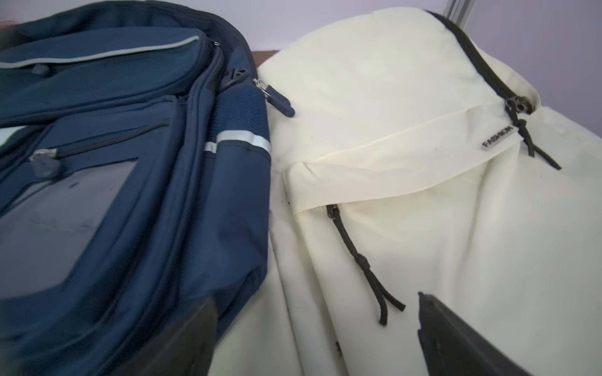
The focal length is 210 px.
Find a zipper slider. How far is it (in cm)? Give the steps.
Position in the image: (277, 99)
Edge pixels: (253, 81), (294, 113)
Size in the image = √((294 - 253)² + (113 - 81)²) = 52 px
Real size ≈ 5.5 cm
Depth = focal length × real size / size in the image = 210 × 5.5 / 52 = 22.2 cm
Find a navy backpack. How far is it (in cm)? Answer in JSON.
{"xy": [120, 152], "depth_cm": 17.6}
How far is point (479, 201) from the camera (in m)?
0.186
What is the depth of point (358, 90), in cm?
27.2
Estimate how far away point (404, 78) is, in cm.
28.1
